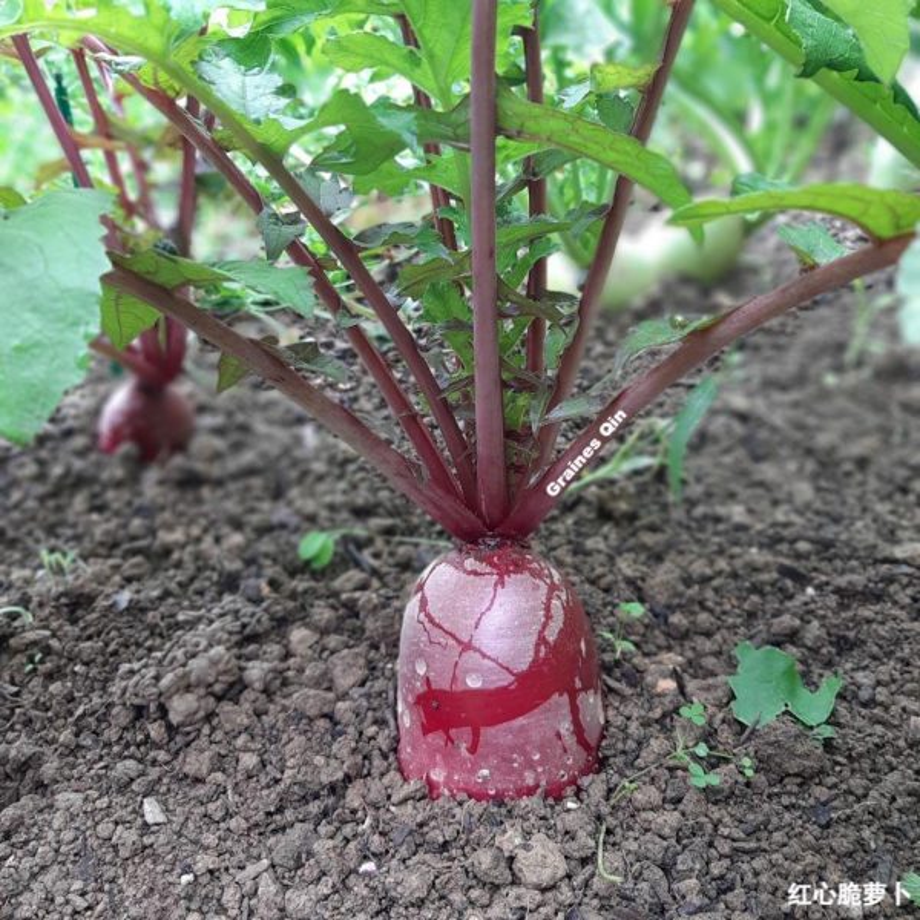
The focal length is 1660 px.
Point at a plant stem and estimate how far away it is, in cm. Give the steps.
Position in the image: (347, 262)
Endpoints: (121, 37), (471, 506)
Size in the image = √((471 - 121)² + (506 - 37)²) = 585 px
True size ≈ 20.0 cm
Depth = focal length × true size / size in the image = 1660 × 20.0 / 585 = 56.8 cm
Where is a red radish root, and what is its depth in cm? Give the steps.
Position in the image: (496, 678)
Endpoints: (486, 546), (508, 798)
Size in the image = √((508 - 486)² + (798 - 546)²) = 253 px
True size ≈ 9.0 cm
Depth = focal length × true size / size in the image = 1660 × 9.0 / 253 = 59.1 cm
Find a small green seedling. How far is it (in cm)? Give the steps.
Position in the image: (779, 690)
Endpoints: (736, 672), (831, 712)
Size in the image = √((831 - 736)² + (712 - 672)²) = 103 px
True size ≈ 3.9 cm
Depth = focal length × true size / size in the image = 1660 × 3.9 / 103 = 62.9 cm
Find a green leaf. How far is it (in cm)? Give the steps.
Position in the image: (592, 144)
Endpoints: (499, 103), (689, 192)
Size in the image = √((689 - 499)² + (192 - 103)²) = 210 px
True size ≈ 6.6 cm
Depth = focal length × true size / size in the image = 1660 × 6.6 / 210 = 52.2 cm
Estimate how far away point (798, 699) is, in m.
0.620
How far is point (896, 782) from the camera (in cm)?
59.5
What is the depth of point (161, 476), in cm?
84.7
